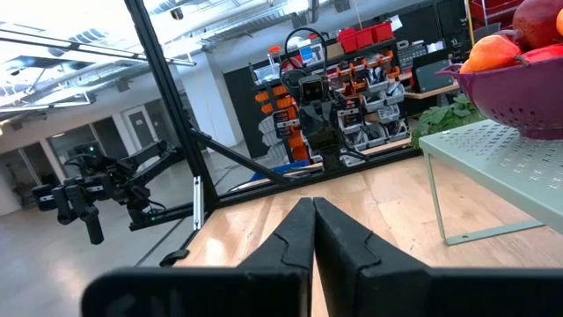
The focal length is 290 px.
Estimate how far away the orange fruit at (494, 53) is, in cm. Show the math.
Real size ~ 2.7 cm
Endpoints: (491, 35), (497, 68)
Size in pixels = sqrt((497 - 491)**2 + (68 - 35)**2) = 34 px
Distance from the camera = focal length * real size / size in pixels = 290 * 2.7 / 34 = 23.0 cm
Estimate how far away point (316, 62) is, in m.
2.260
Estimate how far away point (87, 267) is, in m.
2.925
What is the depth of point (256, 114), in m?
4.557
